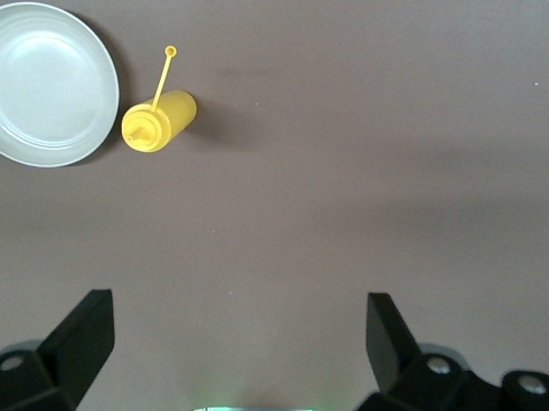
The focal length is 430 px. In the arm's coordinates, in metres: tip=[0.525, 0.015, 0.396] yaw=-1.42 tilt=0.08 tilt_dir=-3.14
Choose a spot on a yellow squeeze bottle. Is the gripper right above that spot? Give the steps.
Yellow squeeze bottle: at (160, 121)
Going straight down, the gripper lands at: (264, 130)
Error right in the picture ≈ -0.094 m
Error up in the picture ≈ 0.034 m
Picture right, in the arm's axes = (cos(yaw), sin(yaw)) = (cos(-1.42), sin(-1.42)) = (0.150, -0.989)
Picture up, in the arm's axes = (-sin(yaw), cos(yaw)) = (0.989, 0.150)
Move = error right × picture right + error up × picture up = -0.094 × (0.150, -0.989) + 0.034 × (0.989, 0.150) = (0.020, 0.098) m
Target = tip + move = (0.525, 0.015) + (0.020, 0.098) = (0.545, 0.113) m
Length of the move = √(0.020² + 0.098²) = 0.100 m
Lined up (within 0.02 m)? 0.100 ≥ 0.02, so no
